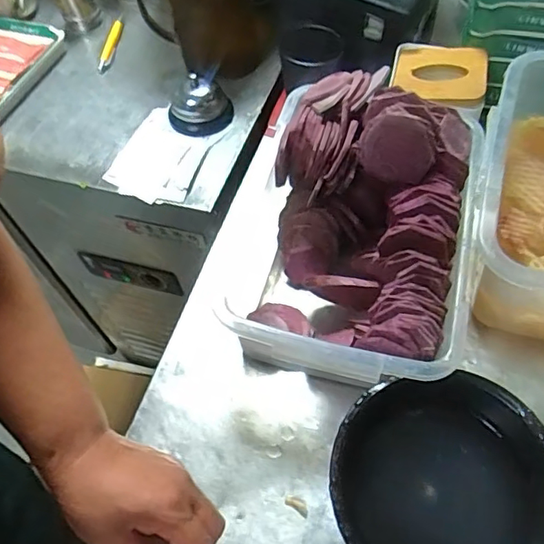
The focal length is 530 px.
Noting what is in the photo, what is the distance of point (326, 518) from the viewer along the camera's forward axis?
446mm

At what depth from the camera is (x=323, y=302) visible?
55.8cm

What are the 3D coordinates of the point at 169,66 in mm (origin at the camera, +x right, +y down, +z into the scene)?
(-131, -266, 705)

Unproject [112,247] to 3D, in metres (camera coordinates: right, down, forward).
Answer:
(-0.223, -0.035, 0.779)

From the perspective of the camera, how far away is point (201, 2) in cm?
70.5

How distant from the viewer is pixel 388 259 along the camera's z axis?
483 mm

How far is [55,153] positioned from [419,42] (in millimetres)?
475

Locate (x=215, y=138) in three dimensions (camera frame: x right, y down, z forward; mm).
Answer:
(-68, -165, 670)

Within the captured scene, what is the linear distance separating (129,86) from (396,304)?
1.607ft

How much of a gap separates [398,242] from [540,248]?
0.16m

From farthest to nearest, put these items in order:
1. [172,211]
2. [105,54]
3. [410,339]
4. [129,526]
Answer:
[105,54], [172,211], [410,339], [129,526]

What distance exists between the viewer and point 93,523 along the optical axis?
1.229ft

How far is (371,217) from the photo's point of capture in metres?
0.52

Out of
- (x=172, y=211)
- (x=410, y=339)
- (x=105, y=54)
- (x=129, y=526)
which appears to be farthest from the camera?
(x=105, y=54)

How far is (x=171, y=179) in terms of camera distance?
0.62 m

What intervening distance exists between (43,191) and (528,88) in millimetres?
602

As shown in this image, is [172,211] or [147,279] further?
[147,279]

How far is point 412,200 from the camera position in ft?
1.59

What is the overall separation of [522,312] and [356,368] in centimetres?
18.2

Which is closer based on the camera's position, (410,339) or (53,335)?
(53,335)

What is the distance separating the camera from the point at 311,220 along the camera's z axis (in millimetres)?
552

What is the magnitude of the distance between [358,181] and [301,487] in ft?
0.94

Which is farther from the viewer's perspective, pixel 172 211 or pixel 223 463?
pixel 172 211
